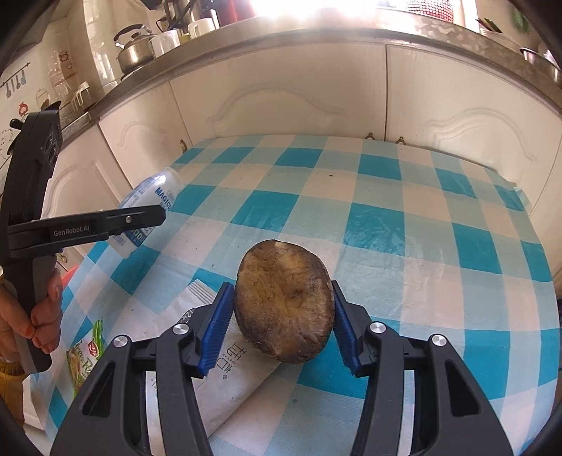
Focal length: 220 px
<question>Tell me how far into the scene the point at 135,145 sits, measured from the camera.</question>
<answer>Around 19.5 inches</answer>
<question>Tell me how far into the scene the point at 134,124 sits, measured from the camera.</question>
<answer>Around 17.0 inches</answer>
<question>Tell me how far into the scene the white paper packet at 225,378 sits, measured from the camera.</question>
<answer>Around 4.0 inches</answer>
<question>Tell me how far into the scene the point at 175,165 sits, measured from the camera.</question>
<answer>Around 13.7 inches</answer>
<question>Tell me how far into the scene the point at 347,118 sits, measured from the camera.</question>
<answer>Around 11.8 inches</answer>
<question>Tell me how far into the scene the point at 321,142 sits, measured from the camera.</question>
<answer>Around 12.3 inches</answer>
